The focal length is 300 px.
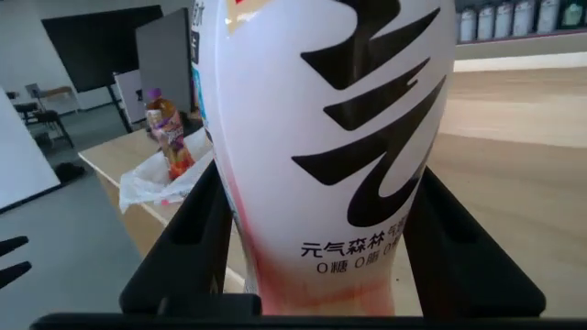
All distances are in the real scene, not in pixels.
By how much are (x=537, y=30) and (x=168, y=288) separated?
2109 mm

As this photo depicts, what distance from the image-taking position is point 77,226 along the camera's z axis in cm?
265.6

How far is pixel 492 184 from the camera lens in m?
0.45

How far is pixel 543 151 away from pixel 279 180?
59.5 cm

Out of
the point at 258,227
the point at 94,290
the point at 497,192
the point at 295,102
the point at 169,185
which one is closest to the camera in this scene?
the point at 295,102

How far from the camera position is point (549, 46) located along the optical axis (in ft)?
1.46

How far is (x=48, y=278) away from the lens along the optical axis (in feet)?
6.84

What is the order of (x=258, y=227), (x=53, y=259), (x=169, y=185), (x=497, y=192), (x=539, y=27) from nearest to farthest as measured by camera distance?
(x=258, y=227), (x=497, y=192), (x=169, y=185), (x=539, y=27), (x=53, y=259)

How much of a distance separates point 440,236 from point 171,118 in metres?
0.66

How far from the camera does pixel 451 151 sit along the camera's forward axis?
0.56 m

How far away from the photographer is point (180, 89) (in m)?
1.02

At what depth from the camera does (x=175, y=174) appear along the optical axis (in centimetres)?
70.9

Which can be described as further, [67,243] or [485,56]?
[67,243]

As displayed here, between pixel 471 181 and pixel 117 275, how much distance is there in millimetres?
2187

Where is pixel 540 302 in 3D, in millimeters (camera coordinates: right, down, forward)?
(54, 30, 65)

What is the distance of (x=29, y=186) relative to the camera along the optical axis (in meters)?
3.12

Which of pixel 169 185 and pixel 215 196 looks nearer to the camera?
pixel 215 196

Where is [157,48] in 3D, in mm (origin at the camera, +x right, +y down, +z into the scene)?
(-508, -447, 1119)

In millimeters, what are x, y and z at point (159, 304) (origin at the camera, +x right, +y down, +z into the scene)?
(-29, 30, 65)

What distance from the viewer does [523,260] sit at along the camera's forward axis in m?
0.33

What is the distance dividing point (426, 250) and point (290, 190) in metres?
0.05

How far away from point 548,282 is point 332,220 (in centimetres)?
34.8

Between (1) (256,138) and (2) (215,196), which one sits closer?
(1) (256,138)
